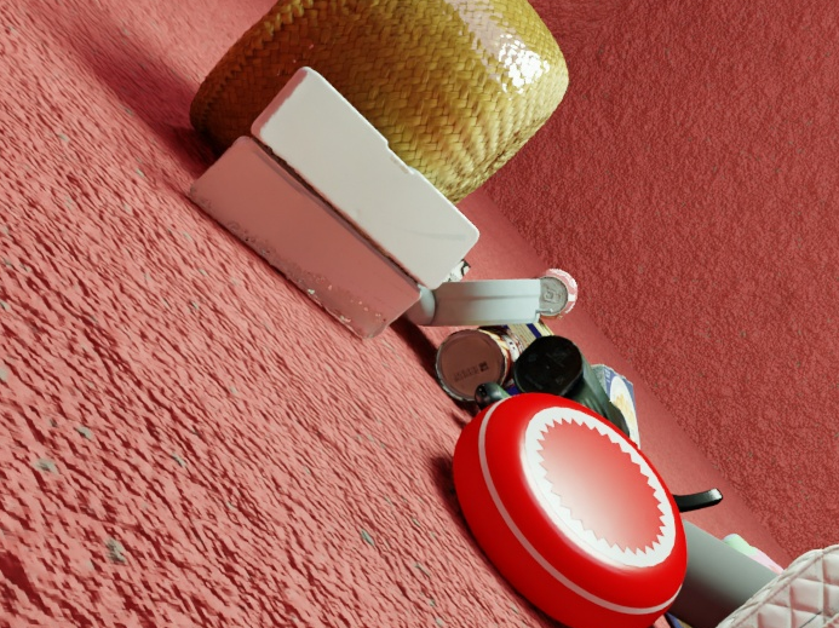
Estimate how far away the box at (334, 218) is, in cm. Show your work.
Endpoints: (259, 115), (441, 284)
Actual size ≈ 19.2 cm
Size in pixels = sqrt((441 - 259)^2 + (284 - 115)^2) = 248 px
Focal length ≈ 1110 px
Depth = focal length * actual size / size in pixels = 1110 * 19.2 / 248 = 85.9 cm
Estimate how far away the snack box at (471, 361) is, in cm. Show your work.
Endpoints: (435, 353), (518, 353)
Actual size ≈ 8.2 cm
Size in pixels = 518 - 435 = 83 px
Depth = focal length * actual size / size in pixels = 1110 * 8.2 / 83 = 109.7 cm
